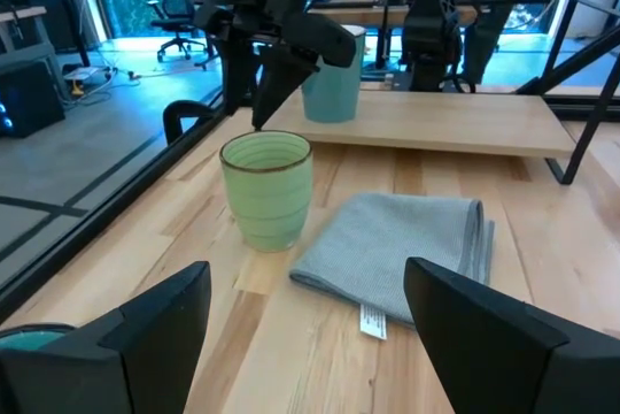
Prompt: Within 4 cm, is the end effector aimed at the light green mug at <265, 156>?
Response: yes

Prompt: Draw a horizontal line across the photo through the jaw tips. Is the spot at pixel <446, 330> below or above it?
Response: below

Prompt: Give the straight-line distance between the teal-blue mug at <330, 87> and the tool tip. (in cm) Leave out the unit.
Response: 44.4

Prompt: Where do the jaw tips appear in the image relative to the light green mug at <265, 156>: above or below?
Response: below

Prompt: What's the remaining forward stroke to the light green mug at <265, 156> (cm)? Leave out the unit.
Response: 28.6

